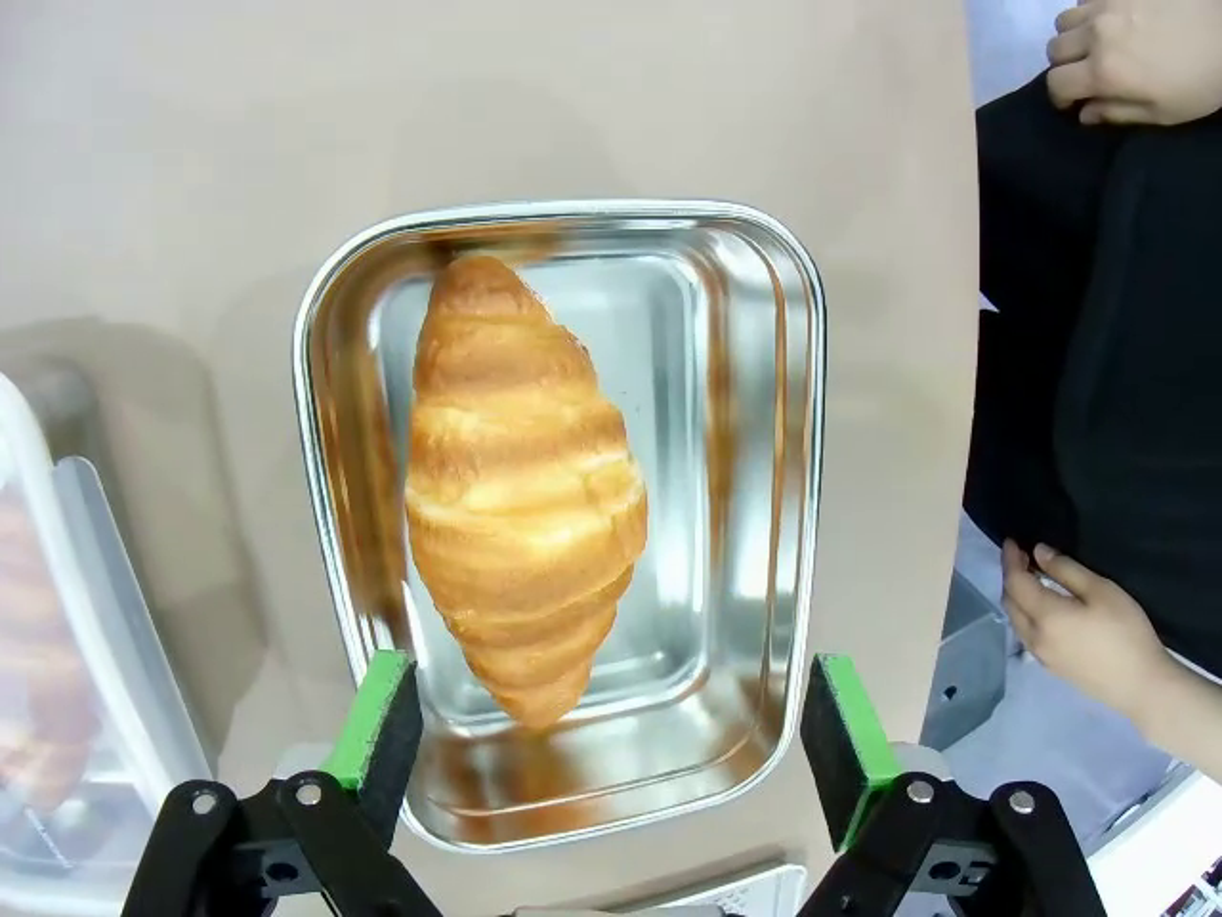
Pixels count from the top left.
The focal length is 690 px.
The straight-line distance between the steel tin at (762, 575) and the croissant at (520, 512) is 8.0 centimetres.
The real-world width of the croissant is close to 6.5 centimetres.
